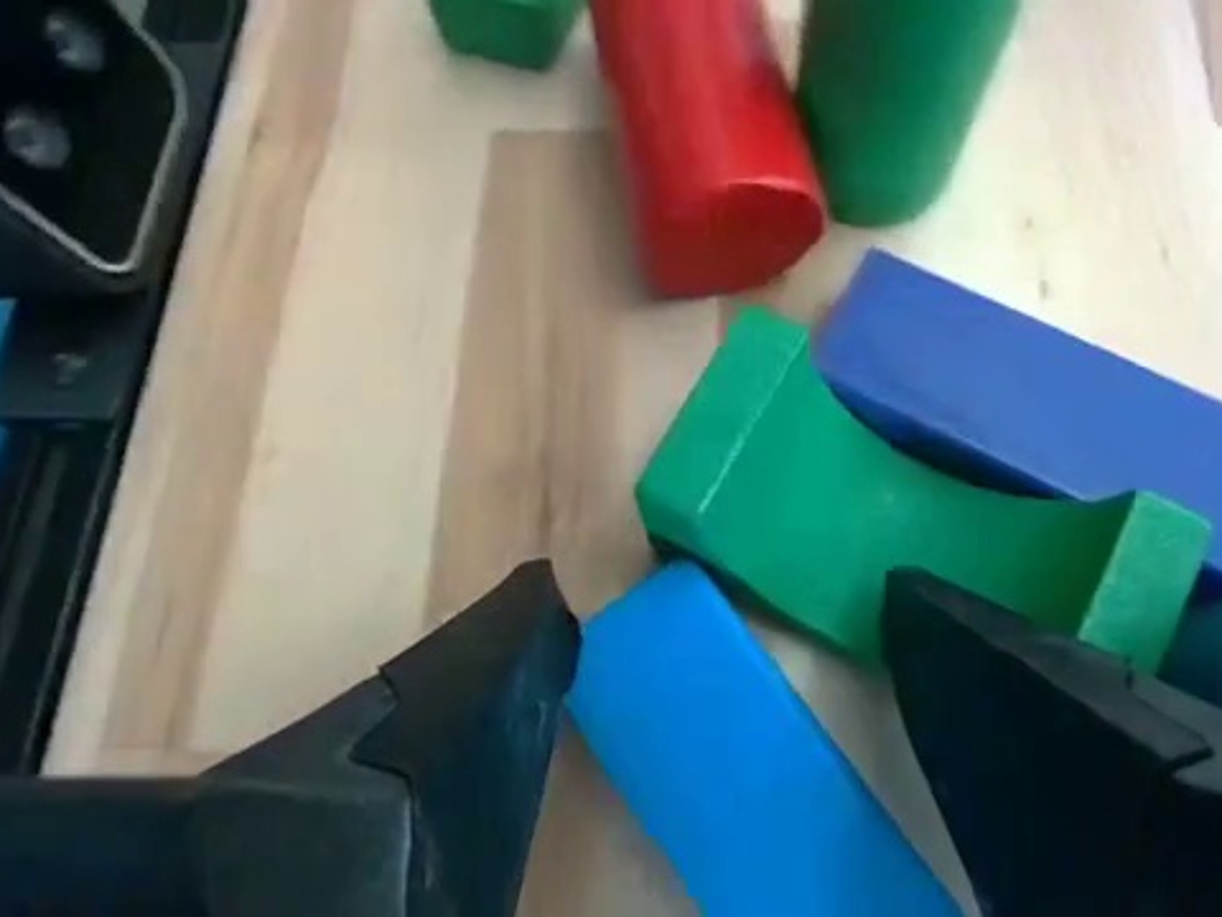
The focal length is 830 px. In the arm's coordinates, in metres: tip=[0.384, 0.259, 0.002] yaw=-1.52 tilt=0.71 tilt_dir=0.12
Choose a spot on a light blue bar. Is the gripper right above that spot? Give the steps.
Light blue bar: pixel (724, 739)
Spot straight below the gripper: (743, 601)
Gap right in the image ≈ -0.003 m
Gap up in the image ≈ -0.018 m
Image right, in the arm's axes = (cos(yaw), sin(yaw)) = (cos(-1.52), sin(-1.52)) = (0.051, -0.999)
Image up, in the arm's axes = (-sin(yaw), cos(yaw)) = (0.999, 0.051)
Move = gap right × image right + gap up × image up = -0.003 × (0.051, -0.999) + (-0.018) × (0.999, 0.051) = (-0.018, 0.002) m
Goal = tip + move = (0.384, 0.259) + (-0.018, 0.002) = (0.366, 0.261) m
Distance to move = √((-0.018)² + 0.002²) = 0.018 m
Lined up (within 0.02 m)? 0.018 < 0.02, so yes
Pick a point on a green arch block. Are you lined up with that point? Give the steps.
Green arch block: pixel (851, 523)
Spot straight below the gripper: (743, 601)
Gap right in the image ≈ 0.014 m
Gap up in the image ≈ 0.009 m
Image right, in the arm's axes = (cos(yaw), sin(yaw)) = (cos(-1.52), sin(-1.52)) = (0.051, -0.999)
Image up, in the arm's axes = (-sin(yaw), cos(yaw)) = (0.999, 0.051)
Move = gap right × image right + gap up × image up = 0.014 × (0.051, -0.999) + 0.009 × (0.999, 0.051) = (0.010, -0.014) m
Goal = tip + move = (0.384, 0.259) + (0.010, -0.014) = (0.394, 0.245) m
Distance to move = √(0.010² + (-0.014)²) = 0.017 m
Lined up (within 0.02 m)? 0.017 < 0.02, so yes
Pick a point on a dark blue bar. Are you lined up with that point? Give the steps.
Dark blue bar: pixel (1080, 434)
Spot straight below the gripper: (743, 601)
Gap right in the image ≈ 0.042 m
Gap up in the image ≈ 0.018 m
Image right, in the arm's axes = (cos(yaw), sin(yaw)) = (cos(-1.52), sin(-1.52)) = (0.051, -0.999)
Image up, in the arm's axes = (-sin(yaw), cos(yaw)) = (0.999, 0.051)
Move = gap right × image right + gap up × image up = 0.042 × (0.051, -0.999) + 0.018 × (0.999, 0.051) = (0.020, -0.041) m
Goal = tip + move = (0.384, 0.259) + (0.020, -0.041) = (0.404, 0.218) m
Distance to move = √(0.020² + (-0.041)²) = 0.046 m
Lined up (within 0.02 m)? 0.046 ≥ 0.02, so no
